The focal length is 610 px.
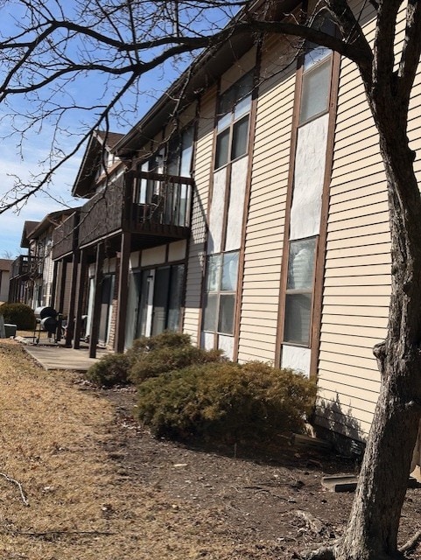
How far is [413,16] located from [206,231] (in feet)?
30.8

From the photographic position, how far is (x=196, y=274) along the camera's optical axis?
13.1 m

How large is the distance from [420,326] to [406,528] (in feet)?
6.44

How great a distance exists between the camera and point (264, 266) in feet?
32.0

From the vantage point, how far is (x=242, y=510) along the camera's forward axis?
4797 mm

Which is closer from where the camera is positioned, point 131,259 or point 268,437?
point 268,437

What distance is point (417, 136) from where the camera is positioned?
634cm

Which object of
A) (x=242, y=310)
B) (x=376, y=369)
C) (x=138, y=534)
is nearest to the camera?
(x=138, y=534)

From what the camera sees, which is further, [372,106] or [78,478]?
[78,478]

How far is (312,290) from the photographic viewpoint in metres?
8.13

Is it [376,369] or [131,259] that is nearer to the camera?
[376,369]

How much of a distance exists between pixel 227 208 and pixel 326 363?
15.6 feet

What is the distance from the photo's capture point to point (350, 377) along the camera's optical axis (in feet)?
23.3

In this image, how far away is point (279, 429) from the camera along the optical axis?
7.08 m

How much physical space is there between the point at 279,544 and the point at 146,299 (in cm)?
1284

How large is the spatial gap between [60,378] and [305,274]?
5.79m

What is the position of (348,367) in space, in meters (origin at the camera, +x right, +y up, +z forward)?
(1.62, -1.03, 7.16)

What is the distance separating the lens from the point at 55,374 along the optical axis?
1247 cm

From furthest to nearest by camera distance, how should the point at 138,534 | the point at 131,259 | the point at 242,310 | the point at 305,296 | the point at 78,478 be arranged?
the point at 131,259 → the point at 242,310 → the point at 305,296 → the point at 78,478 → the point at 138,534

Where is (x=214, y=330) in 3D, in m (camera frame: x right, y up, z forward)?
(0.07, -0.97, 11.75)

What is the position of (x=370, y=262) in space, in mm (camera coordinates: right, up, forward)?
(1806, 192, 6887)

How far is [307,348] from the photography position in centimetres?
815

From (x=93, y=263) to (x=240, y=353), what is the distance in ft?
50.5
